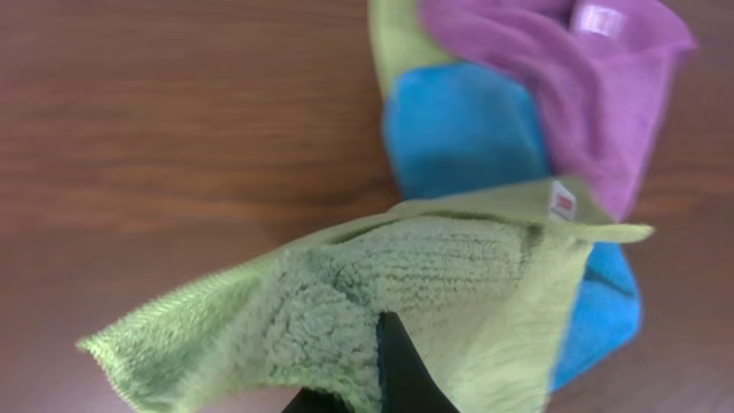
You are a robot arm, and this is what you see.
Question: Can you tell how far pixel (x=67, y=260) is from the camera?
a: 5.8 centimeters
b: 2.7 centimeters
c: 12.6 centimeters
d: 27.2 centimeters
Answer: d: 27.2 centimeters

Question: Checking: how far is pixel (x=412, y=127) from my camera right now?
a: 62.1 centimeters
b: 239.6 centimeters
c: 122.0 centimeters
d: 31.6 centimeters
Answer: d: 31.6 centimeters

Question: Camera-to-pixel (x=142, y=281) range?
a: 27.5 centimeters
b: 41.7 centimeters
c: 18.1 centimeters
d: 11.9 centimeters
Answer: a: 27.5 centimeters

Question: how far away is pixel (x=30, y=278) from the camera in this shot
a: 57.4 centimeters
b: 123.7 centimeters
c: 26.6 centimeters
d: 12.3 centimeters
Answer: c: 26.6 centimeters

Question: Measure pixel (x=646, y=394) to pixel (x=67, y=260), straight line.
a: 46.7 centimeters
b: 26.8 centimeters
Answer: a: 46.7 centimeters

